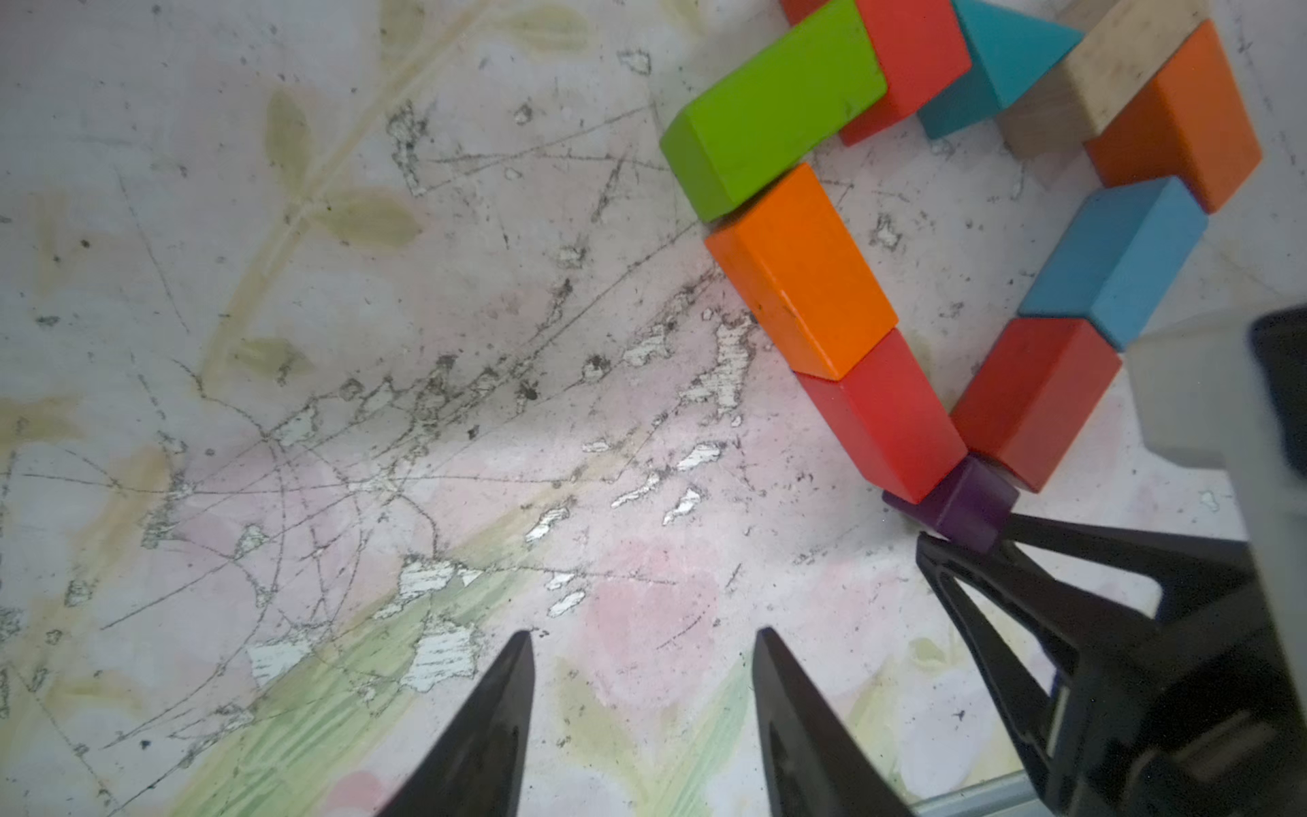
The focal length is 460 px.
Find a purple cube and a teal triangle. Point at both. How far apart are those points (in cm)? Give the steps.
Purple cube: at (962, 504), depth ≈ 17.4 cm
Teal triangle: at (1005, 57), depth ≈ 14.6 cm
Offset in the image plane ≈ 13.9 cm
Depth offset = 17.4 - 14.6 = 2.8 cm
Straight-line distance = √(offset in the image plane² + depth offset²) = √(13.9² + 2.8²) = 14.2 cm
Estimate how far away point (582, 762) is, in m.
0.190
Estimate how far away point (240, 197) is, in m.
0.133
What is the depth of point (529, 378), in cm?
16.0
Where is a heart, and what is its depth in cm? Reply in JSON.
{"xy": [802, 272], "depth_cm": 14.4}
